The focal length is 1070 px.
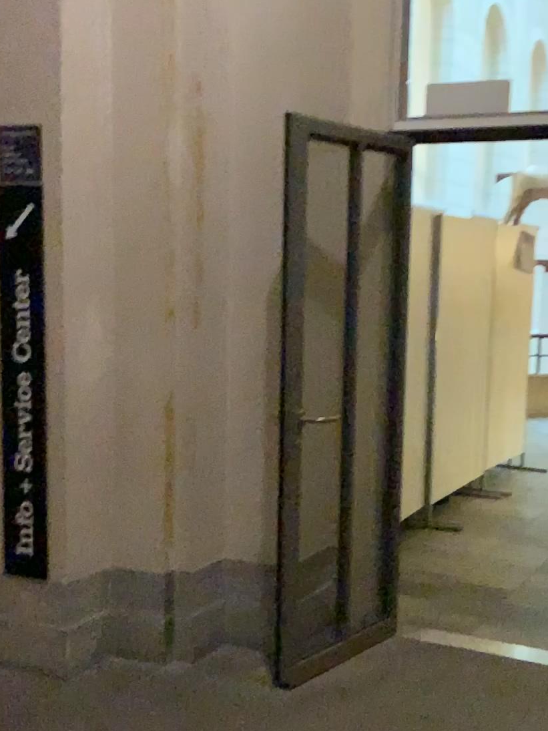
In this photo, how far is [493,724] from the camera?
146 inches

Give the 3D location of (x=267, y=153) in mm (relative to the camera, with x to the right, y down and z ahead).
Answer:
(-22, -848, 4336)

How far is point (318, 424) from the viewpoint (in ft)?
15.0

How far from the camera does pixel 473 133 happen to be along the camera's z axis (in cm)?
442

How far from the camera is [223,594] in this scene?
14.4ft

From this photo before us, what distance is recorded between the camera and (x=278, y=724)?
3.69m

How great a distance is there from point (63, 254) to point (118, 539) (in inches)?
44.9

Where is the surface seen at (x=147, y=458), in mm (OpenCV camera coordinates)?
(-500, 373, 4235)

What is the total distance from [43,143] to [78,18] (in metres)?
0.47

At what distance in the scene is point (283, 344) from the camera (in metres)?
4.43

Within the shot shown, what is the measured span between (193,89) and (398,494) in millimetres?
1979

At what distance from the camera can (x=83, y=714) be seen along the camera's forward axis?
373 centimetres

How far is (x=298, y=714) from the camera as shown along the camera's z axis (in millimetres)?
3777

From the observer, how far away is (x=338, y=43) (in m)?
4.40

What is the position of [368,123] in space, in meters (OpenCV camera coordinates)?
(0.39, -1.00, 4.49)

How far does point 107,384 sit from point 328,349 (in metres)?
0.96
